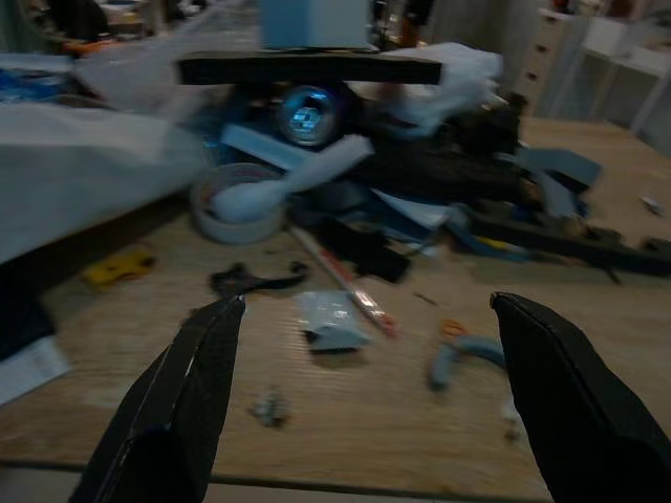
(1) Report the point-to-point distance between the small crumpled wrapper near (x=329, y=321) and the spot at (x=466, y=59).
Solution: 37.8 centimeters
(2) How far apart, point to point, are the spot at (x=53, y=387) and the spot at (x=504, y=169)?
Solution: 44.1 centimeters
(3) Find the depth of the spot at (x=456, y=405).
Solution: 25.6 centimeters
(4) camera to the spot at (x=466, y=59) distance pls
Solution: 50.4 centimeters
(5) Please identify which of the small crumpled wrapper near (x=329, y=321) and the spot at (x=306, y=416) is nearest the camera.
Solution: the spot at (x=306, y=416)
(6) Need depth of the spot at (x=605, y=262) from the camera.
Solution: 38.0 centimeters
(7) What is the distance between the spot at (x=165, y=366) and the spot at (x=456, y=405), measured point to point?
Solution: 22.2 centimeters
